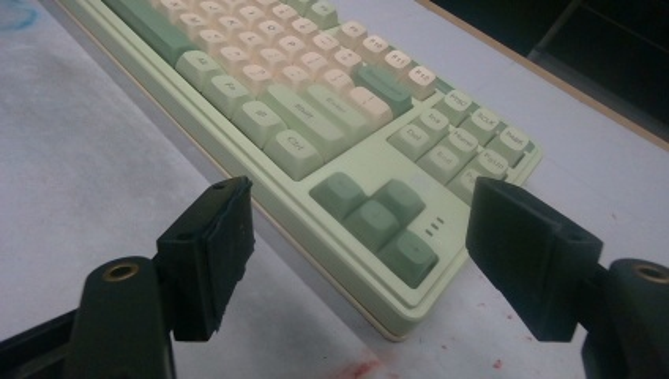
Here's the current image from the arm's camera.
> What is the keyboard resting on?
A pale tabletop.
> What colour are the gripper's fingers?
The gripper's fingers are black.
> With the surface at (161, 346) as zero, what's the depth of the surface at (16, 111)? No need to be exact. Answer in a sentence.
The difference in camera distance, the surface at (16, 111) minus the surface at (161, 346), is 11 cm.
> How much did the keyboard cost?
Can't tell from the photo.
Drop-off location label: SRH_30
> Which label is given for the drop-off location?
The drop-off location label is SRH_30.
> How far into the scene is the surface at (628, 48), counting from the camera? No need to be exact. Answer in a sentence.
The surface at (628, 48) lies at roughly 121 cm from the camera.
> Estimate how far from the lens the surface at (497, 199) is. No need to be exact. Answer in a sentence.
In this image, the depth of the surface at (497, 199) is roughly 9 cm.
